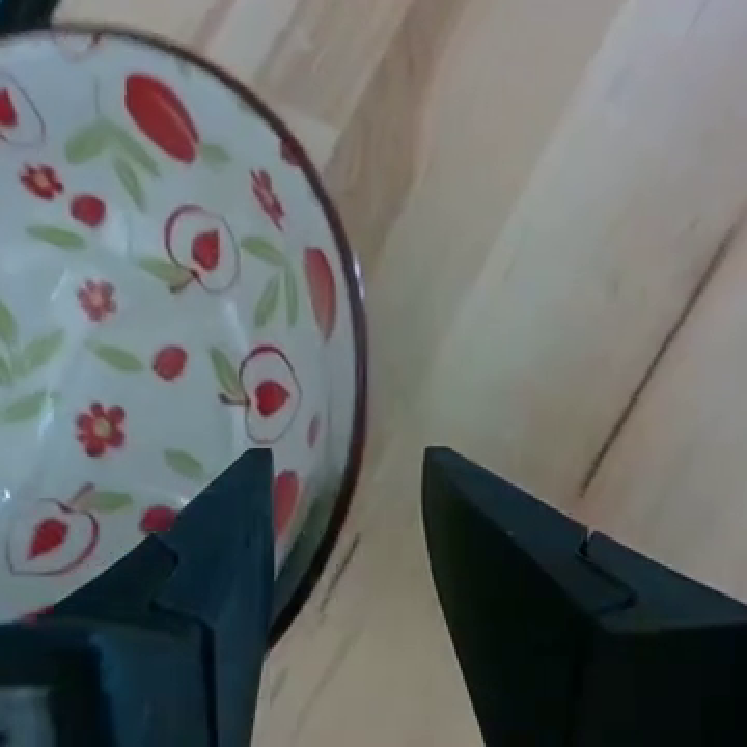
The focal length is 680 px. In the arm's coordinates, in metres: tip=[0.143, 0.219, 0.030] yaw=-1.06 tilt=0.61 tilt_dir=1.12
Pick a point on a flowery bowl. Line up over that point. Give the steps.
Flowery bowl: pixel (36, 335)
Where the gripper would land: (413, 480)
Error right in the picture ≈ -0.084 m
Error up in the picture ≈ 0.033 m
Picture right, in the arm's axes = (cos(yaw), sin(yaw)) = (cos(-1.06), sin(-1.06)) = (0.489, -0.872)
Picture up, in the arm's axes = (-sin(yaw), cos(yaw)) = (0.872, 0.489)
Move = error right × picture right + error up × picture up = -0.084 × (0.489, -0.872) + 0.033 × (0.872, 0.489) = (-0.012, 0.089) m
Target = tip + move = (0.143, 0.219) + (-0.012, 0.089) = (0.131, 0.308) m
Distance to move = √((-0.012)² + 0.089²) = 0.090 m
Lined up to begin with (within 0.02 m)? 0.090 ≥ 0.02, so no
